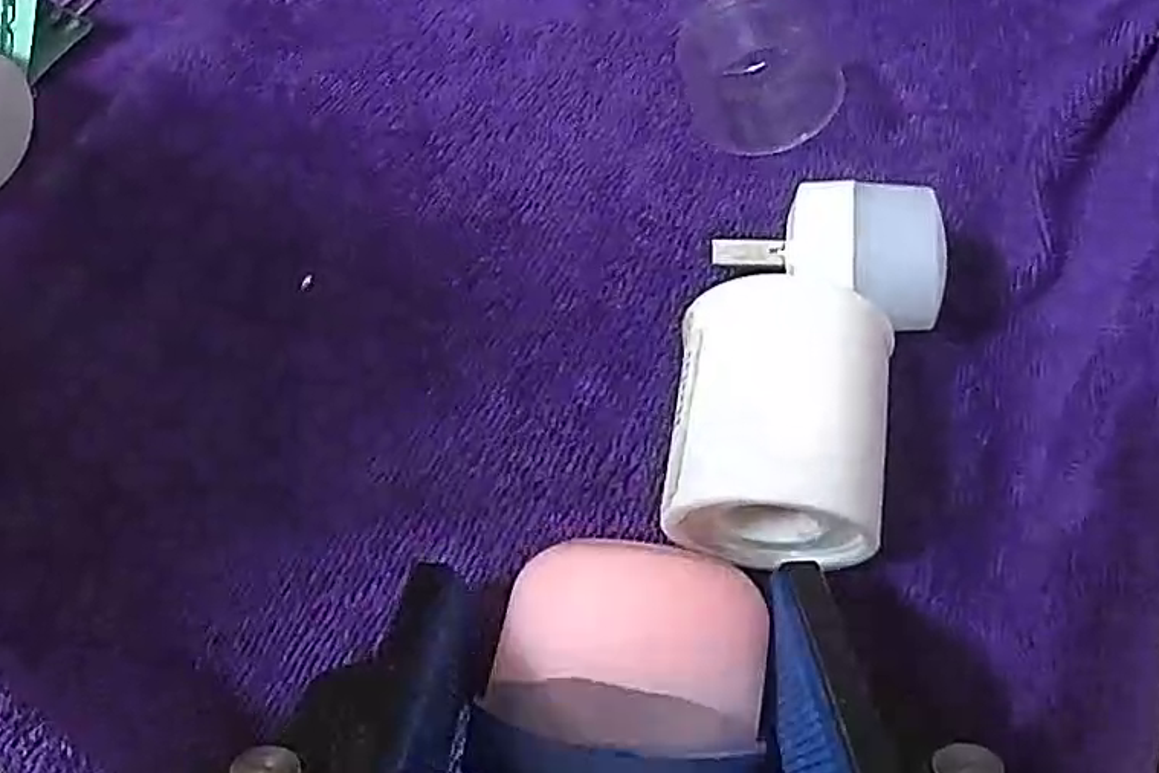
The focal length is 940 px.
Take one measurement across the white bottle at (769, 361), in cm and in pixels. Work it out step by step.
Physical span ≈ 2.8 cm
Edges: (681, 340), (889, 391)
Apparent span = √((889 - 681)² + (391 - 340)²) = 214 px
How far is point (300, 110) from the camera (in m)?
0.183
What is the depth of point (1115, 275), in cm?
12.7
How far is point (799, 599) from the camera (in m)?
0.107
